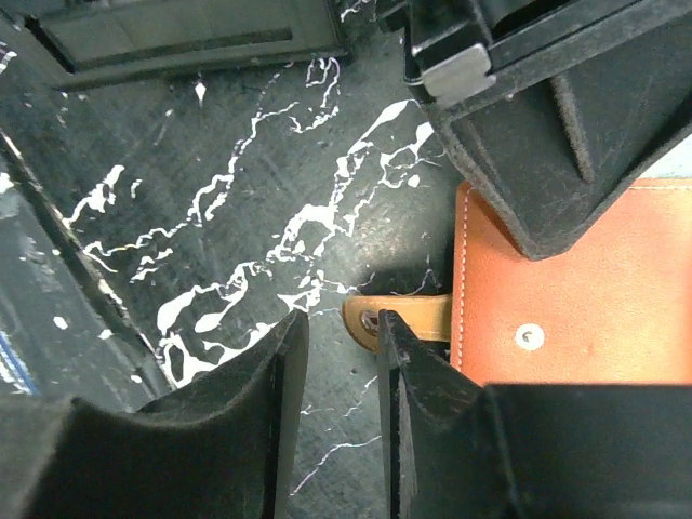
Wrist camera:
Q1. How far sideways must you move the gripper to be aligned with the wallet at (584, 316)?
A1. Right 3.1 in.

